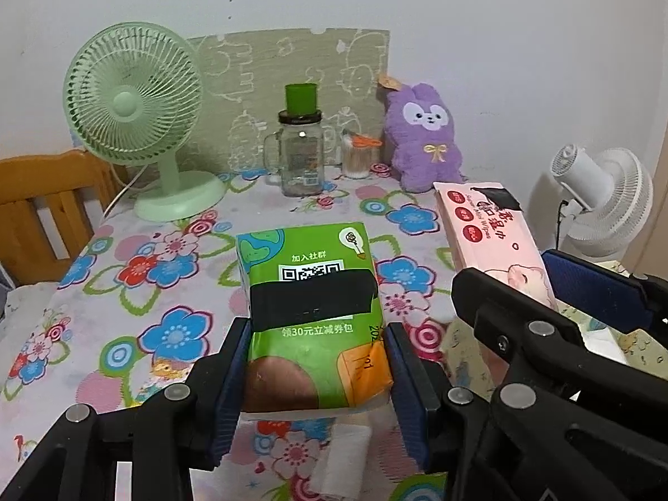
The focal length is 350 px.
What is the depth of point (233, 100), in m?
0.61
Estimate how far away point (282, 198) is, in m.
0.58
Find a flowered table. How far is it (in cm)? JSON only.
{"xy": [178, 273], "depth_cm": 41.4}
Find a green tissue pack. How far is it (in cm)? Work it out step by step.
Pixel: (315, 324)
Endpoints: (250, 321), (382, 317)
Span in pixels = √((382 - 250)² + (321 - 317)²) = 132 px
Physical span ≈ 4.3 cm
Depth = focal length · physical span / span in pixels = 350 · 4.3 / 132 = 11.4 cm
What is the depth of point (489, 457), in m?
0.04
